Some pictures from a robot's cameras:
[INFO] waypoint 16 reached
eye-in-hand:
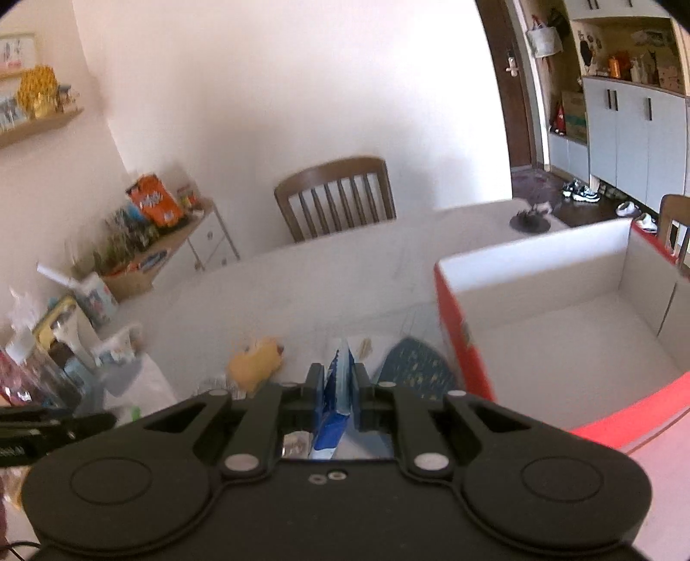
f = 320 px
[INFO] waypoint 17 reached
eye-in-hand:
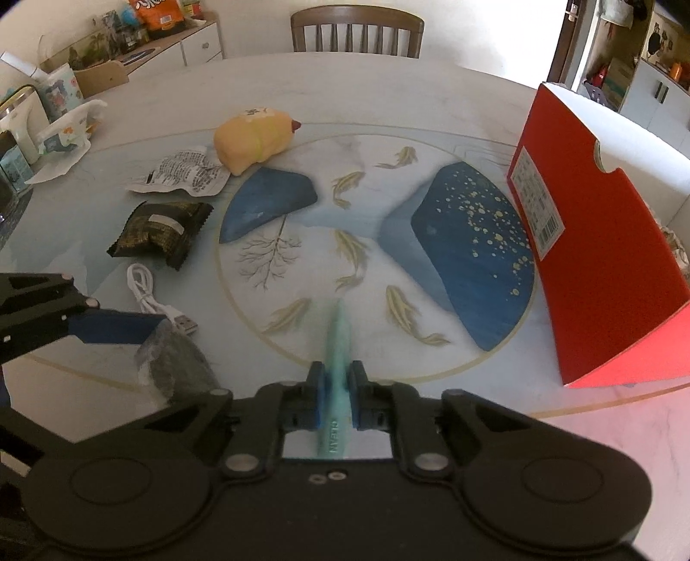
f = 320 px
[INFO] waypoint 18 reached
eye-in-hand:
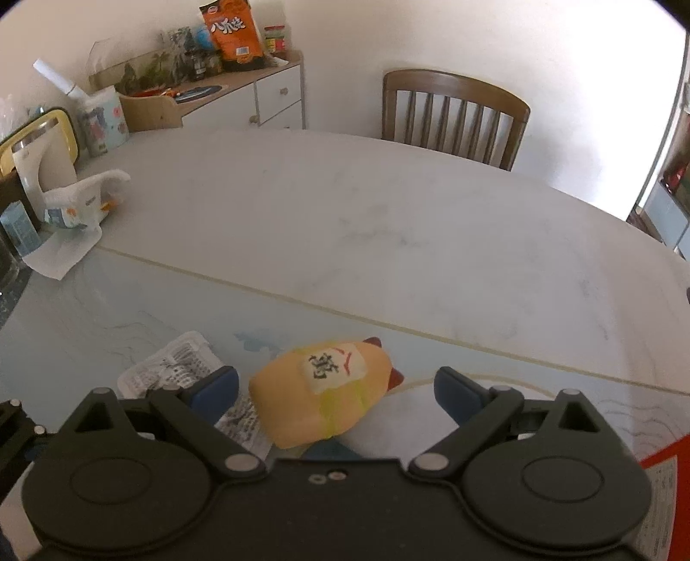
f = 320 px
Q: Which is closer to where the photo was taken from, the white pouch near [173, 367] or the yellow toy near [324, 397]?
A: The yellow toy.
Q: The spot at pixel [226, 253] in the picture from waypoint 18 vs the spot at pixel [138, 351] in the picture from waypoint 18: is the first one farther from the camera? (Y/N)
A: Y.
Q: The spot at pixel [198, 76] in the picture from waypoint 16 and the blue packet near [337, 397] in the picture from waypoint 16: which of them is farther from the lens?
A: The spot at pixel [198, 76] in the picture from waypoint 16.
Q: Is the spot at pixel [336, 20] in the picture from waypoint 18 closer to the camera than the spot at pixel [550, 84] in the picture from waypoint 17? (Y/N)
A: N.
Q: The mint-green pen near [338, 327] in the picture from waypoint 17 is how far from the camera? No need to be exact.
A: About 181 millimeters.
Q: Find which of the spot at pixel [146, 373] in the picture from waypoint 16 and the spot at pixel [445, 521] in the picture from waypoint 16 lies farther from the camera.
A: The spot at pixel [146, 373] in the picture from waypoint 16.
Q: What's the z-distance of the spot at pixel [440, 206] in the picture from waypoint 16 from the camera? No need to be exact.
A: About 1306 millimeters.
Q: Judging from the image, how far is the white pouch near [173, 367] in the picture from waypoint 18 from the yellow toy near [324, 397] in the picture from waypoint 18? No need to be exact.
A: About 102 millimeters.
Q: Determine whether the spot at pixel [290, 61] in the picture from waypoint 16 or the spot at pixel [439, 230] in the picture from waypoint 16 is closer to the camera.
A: The spot at pixel [439, 230] in the picture from waypoint 16.
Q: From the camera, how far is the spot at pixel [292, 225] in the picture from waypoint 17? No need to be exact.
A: About 231 millimeters.
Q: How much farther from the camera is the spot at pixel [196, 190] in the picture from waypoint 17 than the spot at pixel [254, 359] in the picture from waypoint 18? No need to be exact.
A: 42 millimeters.
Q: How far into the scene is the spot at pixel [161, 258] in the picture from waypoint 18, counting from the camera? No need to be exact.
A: About 260 millimeters.
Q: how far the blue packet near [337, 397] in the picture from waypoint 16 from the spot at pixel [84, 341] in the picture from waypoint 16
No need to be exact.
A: About 721 millimeters.
